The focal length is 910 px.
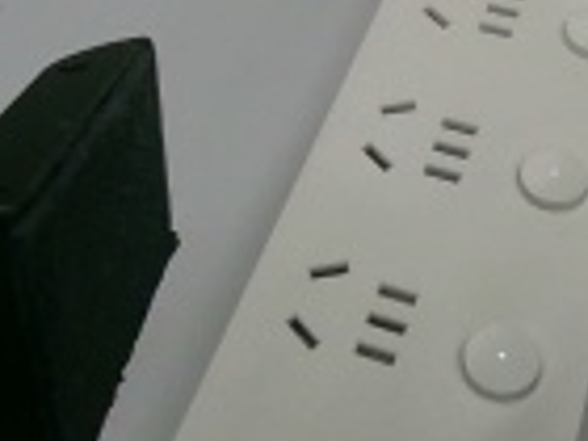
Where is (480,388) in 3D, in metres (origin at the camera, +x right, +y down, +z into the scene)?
(0.034, 0.030, 0.167)

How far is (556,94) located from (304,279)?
2.80 inches

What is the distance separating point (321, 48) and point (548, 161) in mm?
86

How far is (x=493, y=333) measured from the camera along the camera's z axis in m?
0.17

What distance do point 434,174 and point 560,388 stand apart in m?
0.05

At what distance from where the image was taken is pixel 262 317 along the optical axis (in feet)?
0.59

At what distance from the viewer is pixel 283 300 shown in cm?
18.2

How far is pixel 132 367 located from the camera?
21.1cm

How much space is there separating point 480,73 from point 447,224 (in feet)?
0.13

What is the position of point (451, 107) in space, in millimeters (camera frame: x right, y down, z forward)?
(35, -25, 201)

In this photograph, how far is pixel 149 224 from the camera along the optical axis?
0.10 m

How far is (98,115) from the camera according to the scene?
9.2 cm

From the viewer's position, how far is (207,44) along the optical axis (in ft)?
0.84

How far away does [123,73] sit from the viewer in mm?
100

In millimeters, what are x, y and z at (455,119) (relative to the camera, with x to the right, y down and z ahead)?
(36, -22, 199)

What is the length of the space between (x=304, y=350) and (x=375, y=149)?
48mm

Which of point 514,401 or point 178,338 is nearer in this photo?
point 514,401

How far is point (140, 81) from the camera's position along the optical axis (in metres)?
0.10

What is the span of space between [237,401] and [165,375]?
0.134ft
